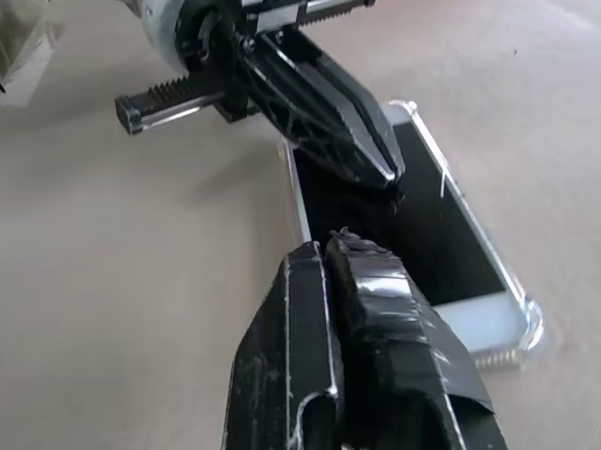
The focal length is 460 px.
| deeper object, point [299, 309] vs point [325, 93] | point [325, 93] |
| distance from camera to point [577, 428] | 12 cm |
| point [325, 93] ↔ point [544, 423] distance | 11 cm |
